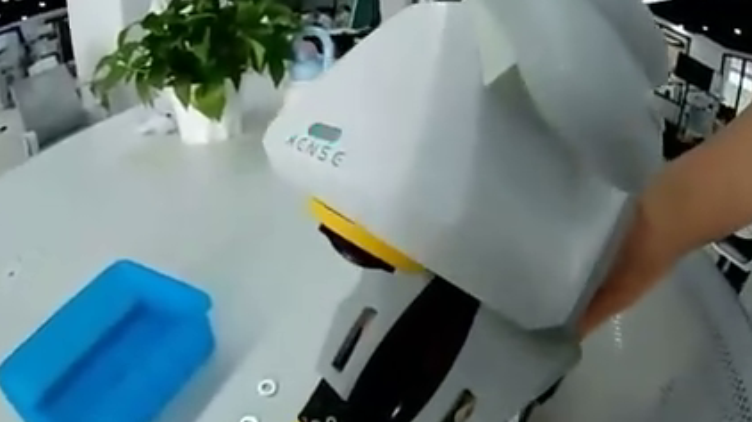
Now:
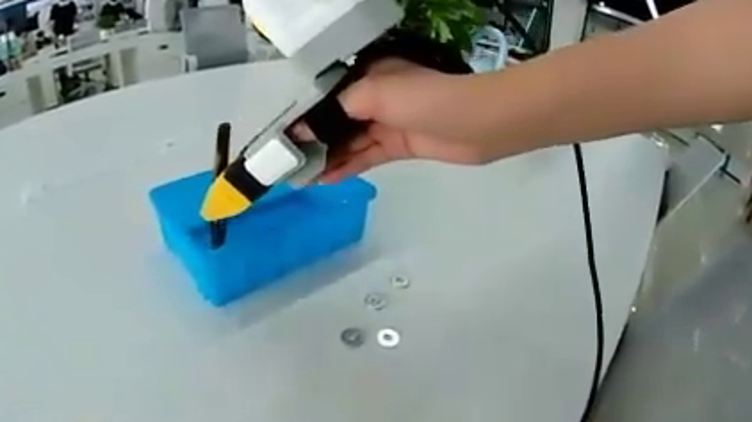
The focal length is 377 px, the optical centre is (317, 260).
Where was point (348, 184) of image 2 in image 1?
[182, 295]
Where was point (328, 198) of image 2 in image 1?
[172, 305]
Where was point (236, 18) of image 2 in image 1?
[67, 77]
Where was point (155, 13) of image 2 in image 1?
out of view
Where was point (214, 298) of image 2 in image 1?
out of view
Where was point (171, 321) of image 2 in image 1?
out of view
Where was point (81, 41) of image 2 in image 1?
out of view
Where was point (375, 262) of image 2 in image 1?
[238, 370]
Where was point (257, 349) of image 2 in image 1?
out of view
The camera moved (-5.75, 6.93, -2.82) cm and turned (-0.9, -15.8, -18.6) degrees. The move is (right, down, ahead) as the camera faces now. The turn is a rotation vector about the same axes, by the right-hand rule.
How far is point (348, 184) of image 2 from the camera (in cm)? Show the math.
Match in image 1: (182, 295)
Lens distortion: small
Corrected for the turn = (182, 295) rotated by (0.9, 15.8, 18.6) degrees = (287, 261)
Disparity in y = 261 - 184 = 77 px
Pixels from centre = 261 - 260 = 1 px
Depth = (focal length · move down - pixels from centre · move ahead) / disparity = (377 · 6.93 - 1 · (-2.82)) / 77 = (2612.61 - (-2.82)) / 77 = 2615.43 / 77 = 34.0 cm
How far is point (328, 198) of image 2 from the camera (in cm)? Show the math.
Match in image 1: (172, 305)
Lens distortion: too large to triangulate
Depth ≈ 38.1 cm
